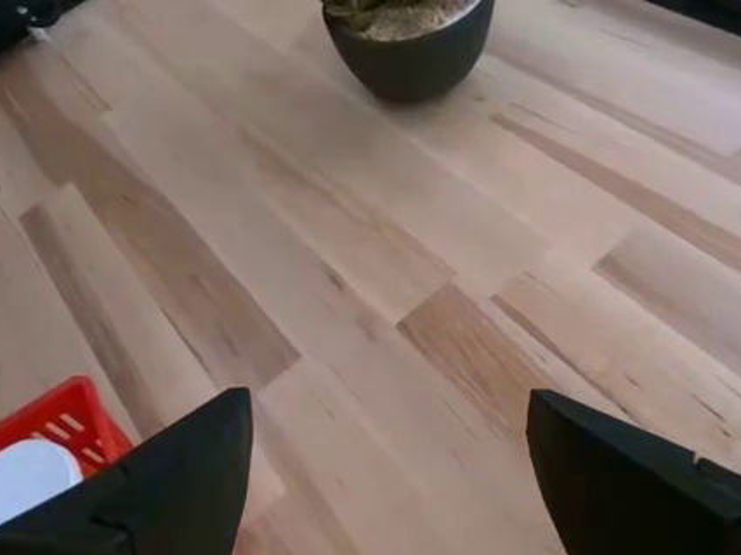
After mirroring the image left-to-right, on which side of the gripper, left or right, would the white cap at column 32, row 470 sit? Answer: Right
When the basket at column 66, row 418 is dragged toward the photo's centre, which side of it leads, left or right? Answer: Right
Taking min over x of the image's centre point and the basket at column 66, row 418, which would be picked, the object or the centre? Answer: The object
